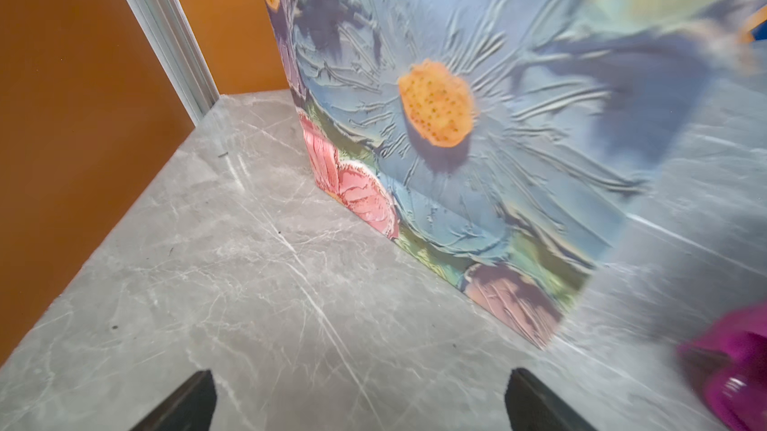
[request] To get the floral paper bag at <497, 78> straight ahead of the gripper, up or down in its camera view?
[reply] up
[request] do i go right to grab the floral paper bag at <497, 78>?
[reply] yes
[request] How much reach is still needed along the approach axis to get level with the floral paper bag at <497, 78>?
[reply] 1.8 inches
